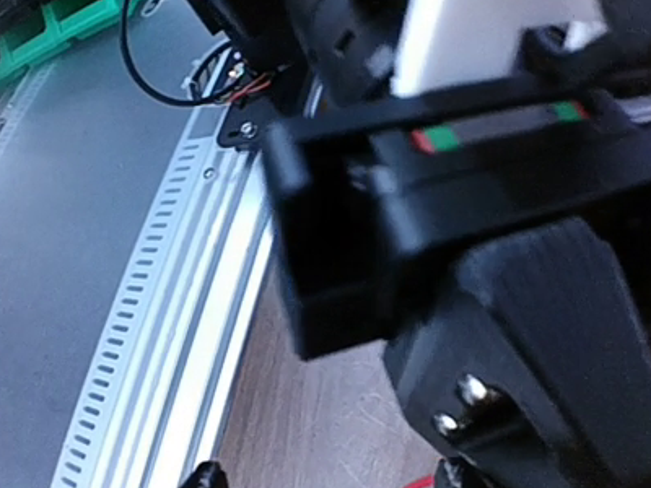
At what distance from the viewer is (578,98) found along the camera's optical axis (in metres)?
0.079

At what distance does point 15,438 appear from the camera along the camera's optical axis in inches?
14.93

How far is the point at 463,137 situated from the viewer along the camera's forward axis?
0.075 metres

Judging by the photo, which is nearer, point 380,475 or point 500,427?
point 500,427

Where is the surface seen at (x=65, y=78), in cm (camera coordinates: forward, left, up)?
(64.8, 34.2, 21.1)

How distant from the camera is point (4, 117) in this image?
2.230 feet

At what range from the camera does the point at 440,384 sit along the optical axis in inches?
3.42

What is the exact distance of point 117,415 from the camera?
1.159 ft

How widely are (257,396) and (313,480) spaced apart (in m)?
0.064

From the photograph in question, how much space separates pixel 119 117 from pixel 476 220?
1.754 feet

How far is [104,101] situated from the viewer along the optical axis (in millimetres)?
566

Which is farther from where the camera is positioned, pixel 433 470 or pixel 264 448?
pixel 264 448

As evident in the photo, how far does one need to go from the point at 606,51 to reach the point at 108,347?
39.1 centimetres

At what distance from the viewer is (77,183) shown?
1.667 feet

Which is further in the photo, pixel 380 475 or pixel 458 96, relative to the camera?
pixel 380 475

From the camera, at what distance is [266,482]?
29.3 centimetres

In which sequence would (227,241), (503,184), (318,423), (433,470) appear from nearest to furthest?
(503,184)
(433,470)
(318,423)
(227,241)

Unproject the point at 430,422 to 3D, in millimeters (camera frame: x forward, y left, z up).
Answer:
(100, -20, -34)

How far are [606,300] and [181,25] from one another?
609mm

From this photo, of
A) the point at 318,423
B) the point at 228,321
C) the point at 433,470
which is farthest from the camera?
the point at 228,321

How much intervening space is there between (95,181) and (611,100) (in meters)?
0.495

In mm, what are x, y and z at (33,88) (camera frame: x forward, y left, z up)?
(681, 412, 211)

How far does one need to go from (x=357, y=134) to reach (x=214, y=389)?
290 mm
